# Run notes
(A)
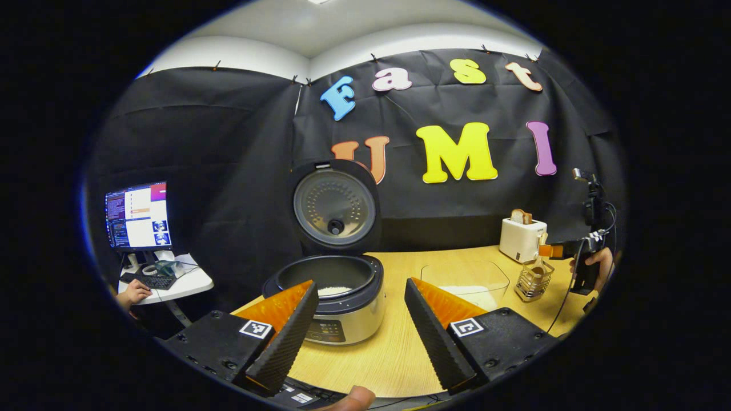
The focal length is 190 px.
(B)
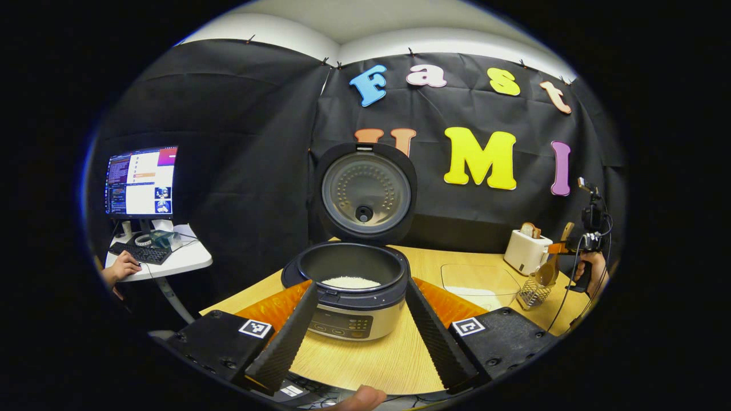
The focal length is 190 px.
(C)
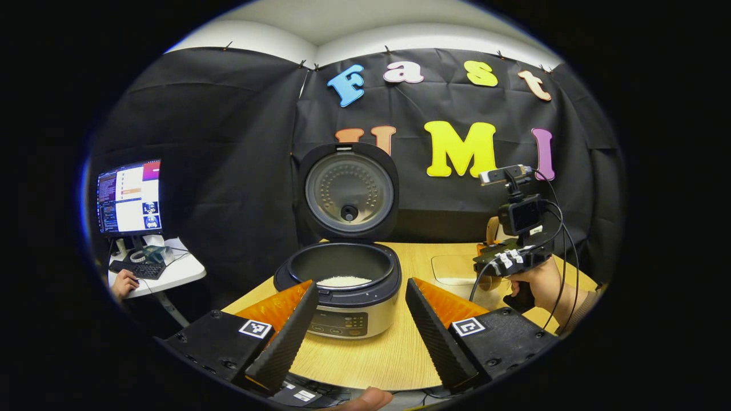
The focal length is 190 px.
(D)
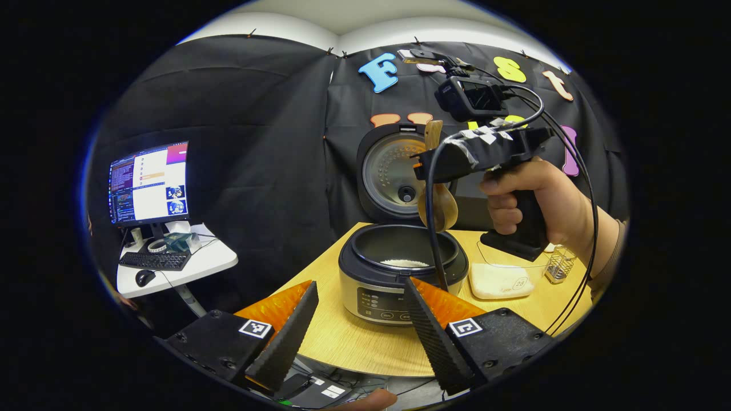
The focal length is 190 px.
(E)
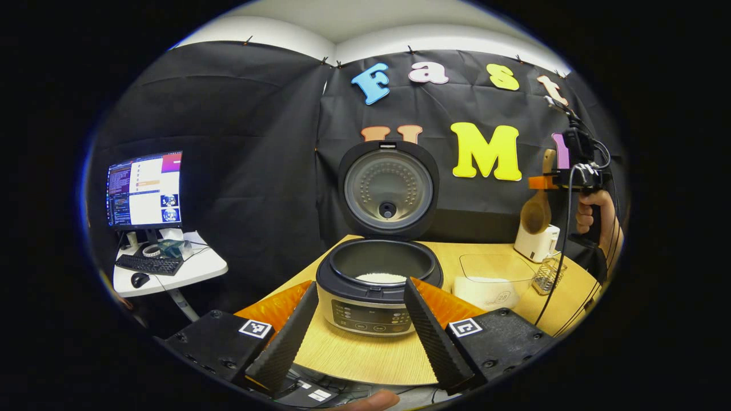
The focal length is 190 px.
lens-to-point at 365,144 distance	33.0 cm
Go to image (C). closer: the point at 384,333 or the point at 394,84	The point at 384,333
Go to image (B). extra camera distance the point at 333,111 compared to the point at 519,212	32.0 cm
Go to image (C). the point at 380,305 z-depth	19.8 cm
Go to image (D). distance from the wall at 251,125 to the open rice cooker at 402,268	85.8 cm
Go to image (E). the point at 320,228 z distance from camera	102.2 cm
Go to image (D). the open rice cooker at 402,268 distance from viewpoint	21.7 cm
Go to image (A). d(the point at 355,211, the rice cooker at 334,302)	22.0 cm
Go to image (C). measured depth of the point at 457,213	72.7 cm
